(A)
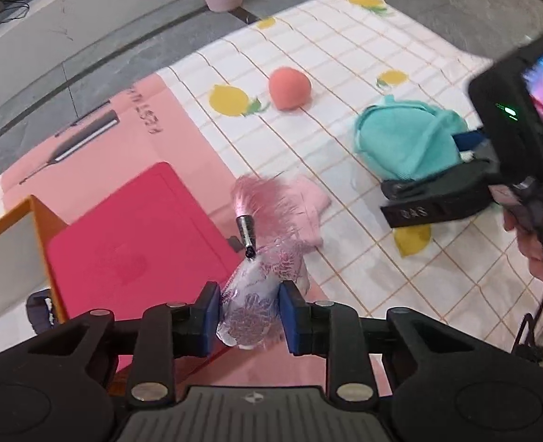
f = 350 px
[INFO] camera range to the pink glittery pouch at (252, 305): 13.0 cm.
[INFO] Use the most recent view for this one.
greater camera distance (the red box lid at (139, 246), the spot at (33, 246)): The spot at (33, 246).
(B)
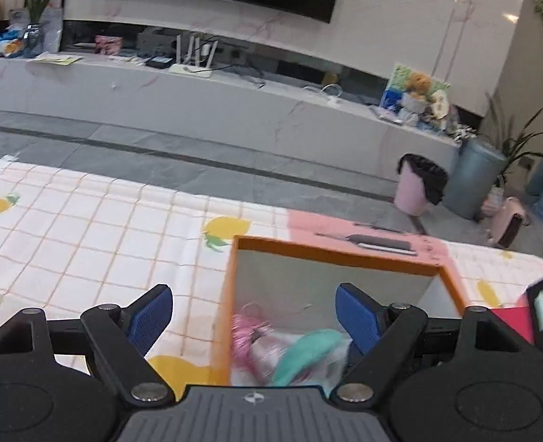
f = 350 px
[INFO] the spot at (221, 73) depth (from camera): 161.0 cm.
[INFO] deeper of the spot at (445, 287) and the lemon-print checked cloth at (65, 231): The lemon-print checked cloth at (65, 231).
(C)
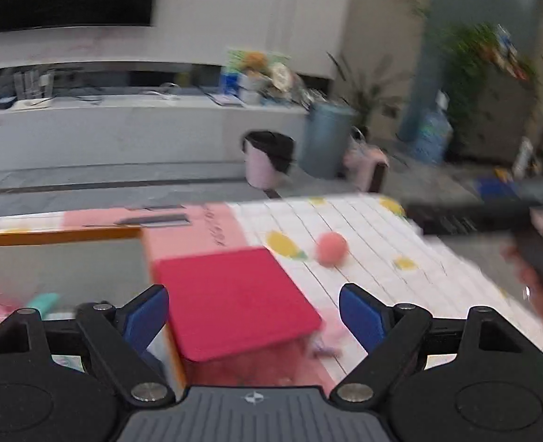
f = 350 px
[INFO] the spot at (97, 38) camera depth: 145.5 cm.
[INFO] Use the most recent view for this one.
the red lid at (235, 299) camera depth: 26.1 cm.
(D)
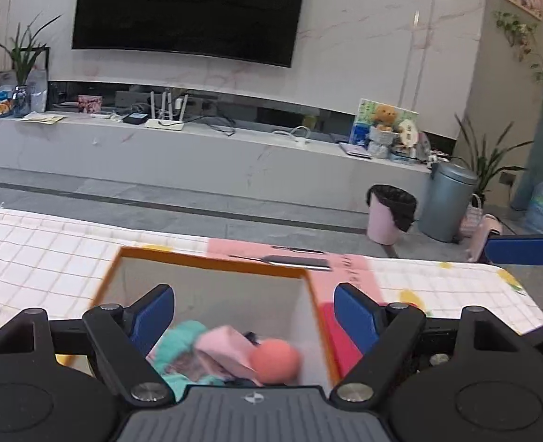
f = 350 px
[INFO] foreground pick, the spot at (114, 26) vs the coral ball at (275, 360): The coral ball at (275, 360).
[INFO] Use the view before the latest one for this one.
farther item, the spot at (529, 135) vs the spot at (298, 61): The spot at (529, 135).
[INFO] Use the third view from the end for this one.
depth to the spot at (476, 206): 169.8 cm.
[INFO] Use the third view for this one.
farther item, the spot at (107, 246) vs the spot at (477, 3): The spot at (477, 3).
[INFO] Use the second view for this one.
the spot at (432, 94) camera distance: 174.8 cm.
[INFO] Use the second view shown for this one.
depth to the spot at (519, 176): 220.4 cm.
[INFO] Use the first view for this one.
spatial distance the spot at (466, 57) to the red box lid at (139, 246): 46.7 cm.
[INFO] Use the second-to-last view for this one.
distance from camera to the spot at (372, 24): 205.6 cm.
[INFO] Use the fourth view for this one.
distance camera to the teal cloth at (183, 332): 34.3 cm.
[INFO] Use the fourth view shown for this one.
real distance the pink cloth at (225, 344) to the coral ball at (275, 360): 5.9 cm.
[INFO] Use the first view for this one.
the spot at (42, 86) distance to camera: 121.5 cm.
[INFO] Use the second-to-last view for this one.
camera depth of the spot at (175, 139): 167.8 cm.
